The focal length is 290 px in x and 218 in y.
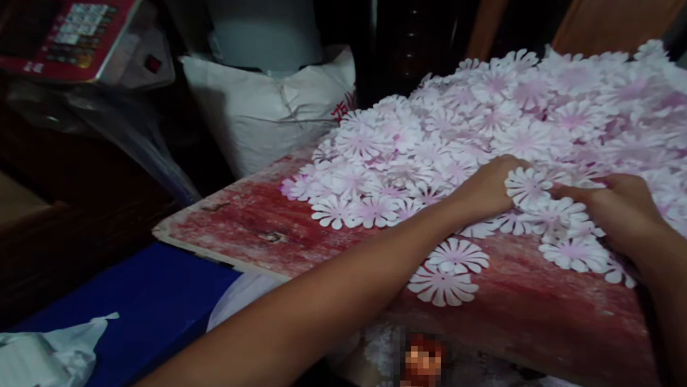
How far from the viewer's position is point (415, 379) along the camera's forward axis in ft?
1.618

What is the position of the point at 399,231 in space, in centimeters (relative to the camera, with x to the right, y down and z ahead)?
(4.5, 4.0, 22.9)

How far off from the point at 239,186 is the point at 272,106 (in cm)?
24.9

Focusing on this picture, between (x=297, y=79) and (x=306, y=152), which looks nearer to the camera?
(x=306, y=152)

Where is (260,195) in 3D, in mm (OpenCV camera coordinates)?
(-98, 6, 371)

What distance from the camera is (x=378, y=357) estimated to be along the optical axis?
1.769 ft

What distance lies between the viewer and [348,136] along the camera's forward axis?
402 millimetres

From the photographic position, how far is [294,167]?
43.7cm

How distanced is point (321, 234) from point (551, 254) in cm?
22.7

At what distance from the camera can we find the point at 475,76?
17.52 inches

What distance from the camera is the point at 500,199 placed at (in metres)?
0.274

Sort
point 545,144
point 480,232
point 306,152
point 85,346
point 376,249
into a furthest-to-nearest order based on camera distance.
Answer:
point 85,346
point 306,152
point 545,144
point 480,232
point 376,249

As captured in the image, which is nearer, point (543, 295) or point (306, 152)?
point (543, 295)

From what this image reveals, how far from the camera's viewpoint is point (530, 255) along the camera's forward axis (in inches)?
10.05

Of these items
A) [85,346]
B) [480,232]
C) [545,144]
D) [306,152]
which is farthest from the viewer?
[85,346]

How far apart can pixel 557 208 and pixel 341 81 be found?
49.7 centimetres

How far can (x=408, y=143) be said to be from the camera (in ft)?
1.376

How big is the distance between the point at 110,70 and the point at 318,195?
282 millimetres

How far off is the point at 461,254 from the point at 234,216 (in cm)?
24.3

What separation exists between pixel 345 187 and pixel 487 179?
0.489 feet

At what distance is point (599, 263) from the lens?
23.1cm

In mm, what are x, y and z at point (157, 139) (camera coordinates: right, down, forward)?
(-293, -106, 540)

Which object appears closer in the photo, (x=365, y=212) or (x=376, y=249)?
(x=376, y=249)
